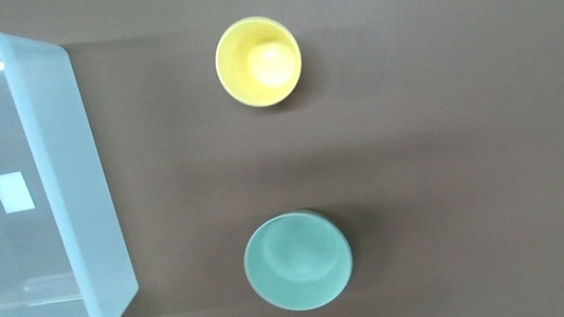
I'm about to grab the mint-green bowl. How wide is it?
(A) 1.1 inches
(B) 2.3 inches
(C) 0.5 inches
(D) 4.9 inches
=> (D) 4.9 inches
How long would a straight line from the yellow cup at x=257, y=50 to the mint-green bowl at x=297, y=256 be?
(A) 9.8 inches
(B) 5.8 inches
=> (A) 9.8 inches
